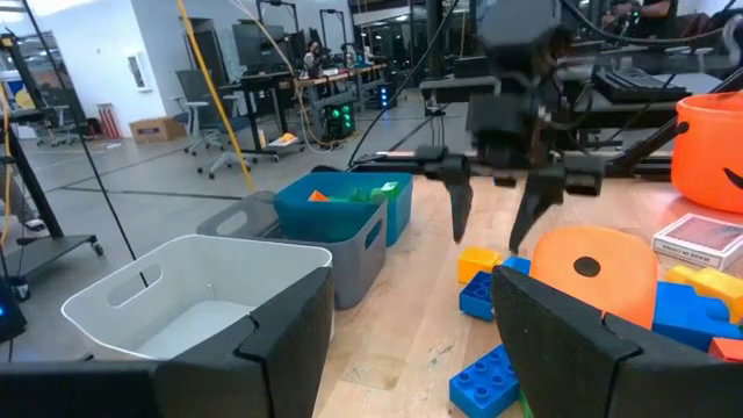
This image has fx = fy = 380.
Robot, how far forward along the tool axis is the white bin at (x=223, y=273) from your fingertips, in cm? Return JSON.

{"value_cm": 26.1}

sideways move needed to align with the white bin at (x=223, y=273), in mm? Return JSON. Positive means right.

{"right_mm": -174}

